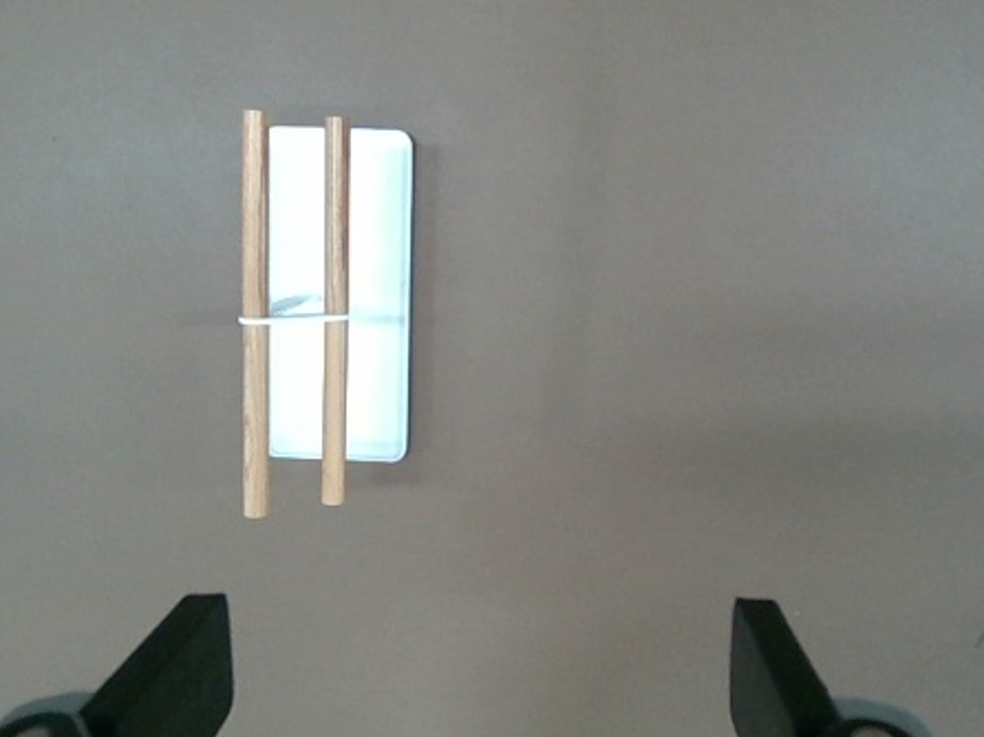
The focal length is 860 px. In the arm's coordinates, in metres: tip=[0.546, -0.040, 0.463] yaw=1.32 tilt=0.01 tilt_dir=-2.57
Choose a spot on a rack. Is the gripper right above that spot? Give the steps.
Rack: at (336, 310)
Where the gripper would land: (528, 362)
Error right in the picture: about -0.115 m
Error up in the picture: about 0.047 m
Picture right, in the arm's axes = (cos(yaw), sin(yaw)) = (cos(1.32), sin(1.32)) = (0.248, 0.969)
Picture up, in the arm's axes = (-sin(yaw), cos(yaw)) = (-0.969, 0.248)
Move = error right * picture right + error up * picture up = -0.115 * (0.248, 0.969) + 0.047 * (-0.969, 0.248) = (-0.074, -0.100) m
Target = tip + move = (0.546, -0.040) + (-0.074, -0.100) = (0.472, -0.140) m
Distance to move = sqrt((-0.074)^2 + (-0.100)^2) = 0.124 m
Lined up (within 0.02 m)? 0.124 >= 0.02, so no
